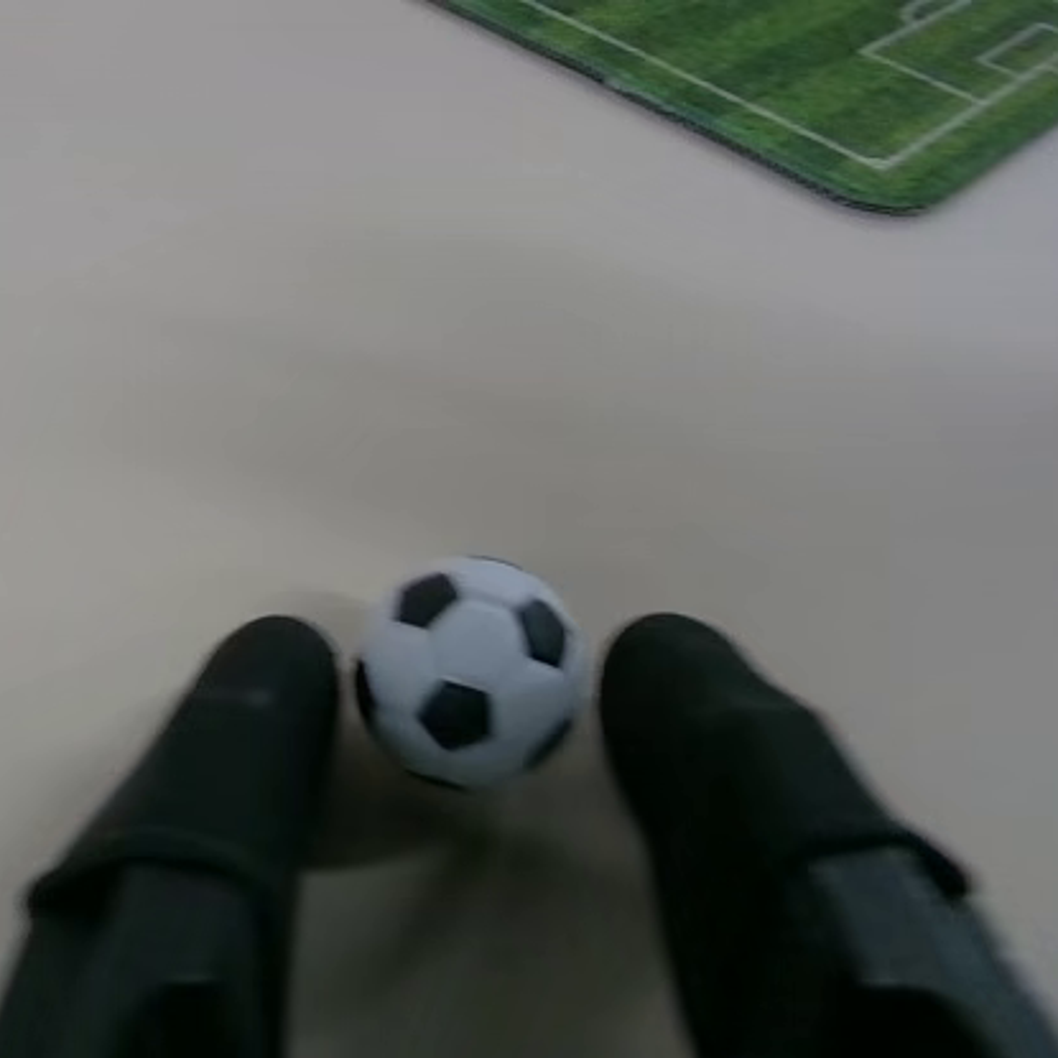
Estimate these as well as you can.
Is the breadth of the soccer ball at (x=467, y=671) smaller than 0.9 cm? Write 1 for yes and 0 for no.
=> 0
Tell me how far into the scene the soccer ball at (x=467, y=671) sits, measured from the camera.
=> 9.5 cm
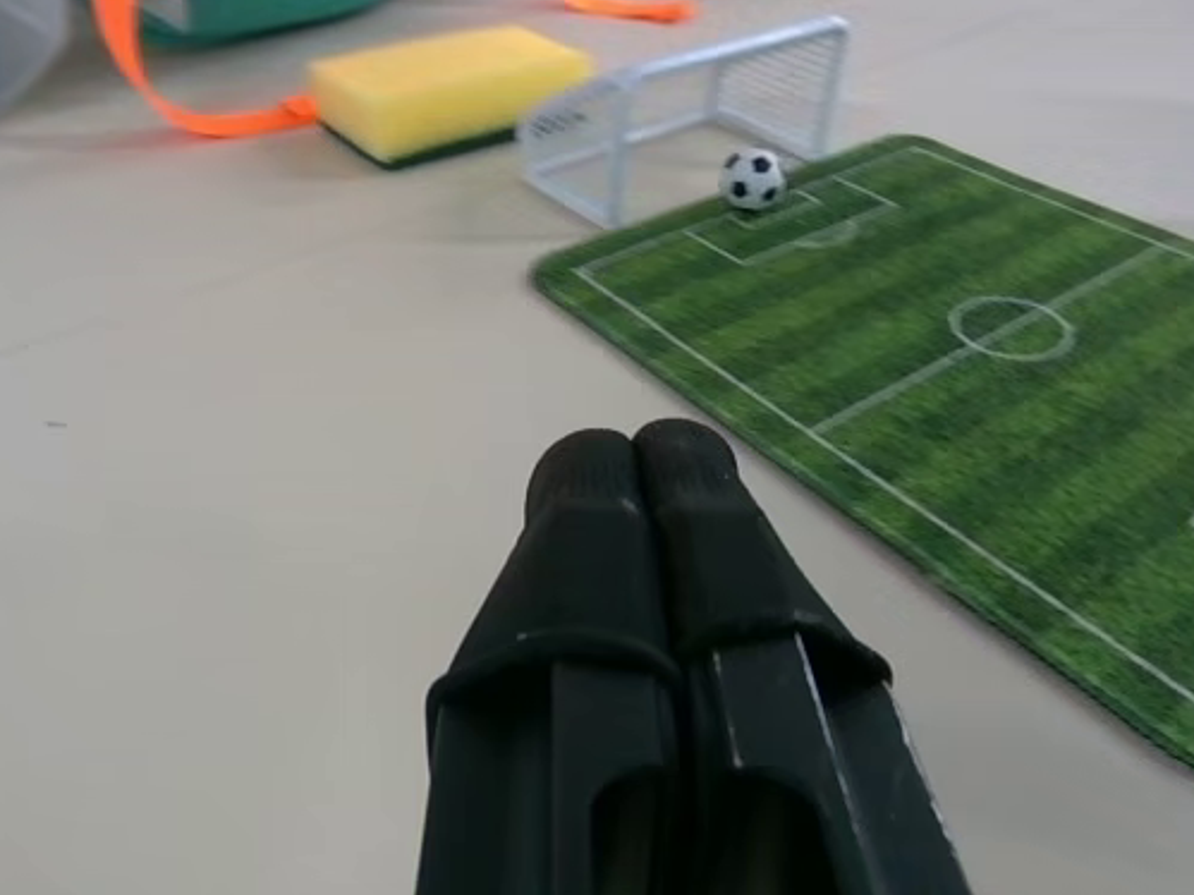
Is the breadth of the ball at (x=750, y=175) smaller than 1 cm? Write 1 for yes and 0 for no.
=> 0
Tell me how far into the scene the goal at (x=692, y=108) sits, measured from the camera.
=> 40.1 cm
